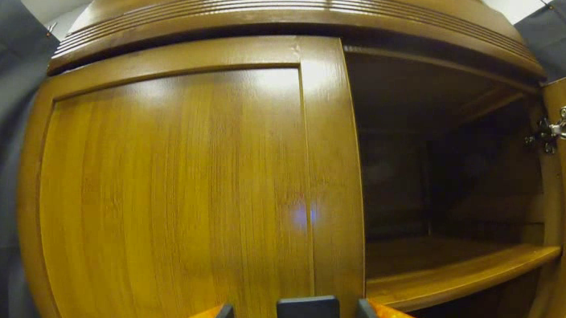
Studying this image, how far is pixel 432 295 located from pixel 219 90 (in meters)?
0.228

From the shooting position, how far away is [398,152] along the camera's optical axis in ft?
1.600

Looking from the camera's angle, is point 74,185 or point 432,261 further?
point 432,261

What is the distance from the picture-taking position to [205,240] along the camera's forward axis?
0.427 ft

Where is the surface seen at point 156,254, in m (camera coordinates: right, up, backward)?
(-0.074, -0.060, -0.126)

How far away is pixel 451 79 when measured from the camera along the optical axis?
204 millimetres

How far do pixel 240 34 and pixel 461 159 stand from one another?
0.413 m

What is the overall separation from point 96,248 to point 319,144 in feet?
0.525

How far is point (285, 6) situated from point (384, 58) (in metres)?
0.091

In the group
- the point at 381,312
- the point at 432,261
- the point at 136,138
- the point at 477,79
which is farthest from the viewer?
the point at 432,261

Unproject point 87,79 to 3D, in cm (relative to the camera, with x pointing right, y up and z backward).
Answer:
(-15.6, 7.9, -15.3)

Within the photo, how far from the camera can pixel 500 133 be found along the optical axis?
27.0cm

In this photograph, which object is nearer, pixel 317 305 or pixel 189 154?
pixel 317 305

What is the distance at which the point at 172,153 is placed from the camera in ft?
0.466

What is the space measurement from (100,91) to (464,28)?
33.0cm

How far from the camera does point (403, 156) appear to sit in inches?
19.20

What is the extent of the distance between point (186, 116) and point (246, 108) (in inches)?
1.45

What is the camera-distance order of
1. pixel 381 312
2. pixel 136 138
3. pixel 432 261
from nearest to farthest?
pixel 381 312 → pixel 136 138 → pixel 432 261

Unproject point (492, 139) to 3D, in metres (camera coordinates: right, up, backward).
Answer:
(0.309, 0.046, -0.290)

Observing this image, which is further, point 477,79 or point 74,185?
point 477,79

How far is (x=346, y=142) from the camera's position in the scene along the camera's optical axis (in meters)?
0.150

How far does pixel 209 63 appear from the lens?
0.519 ft

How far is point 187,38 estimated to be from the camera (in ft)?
0.546
